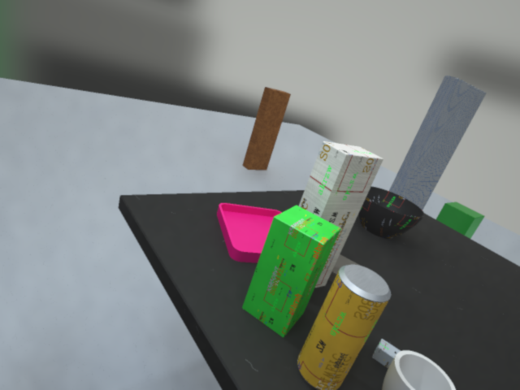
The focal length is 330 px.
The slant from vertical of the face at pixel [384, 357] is 1 degree.
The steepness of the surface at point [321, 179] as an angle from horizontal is 90 degrees.
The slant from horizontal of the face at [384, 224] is 66 degrees.
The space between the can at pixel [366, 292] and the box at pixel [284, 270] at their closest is 3 cm.
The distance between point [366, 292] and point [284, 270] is 11 cm.
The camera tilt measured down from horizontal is 22 degrees.
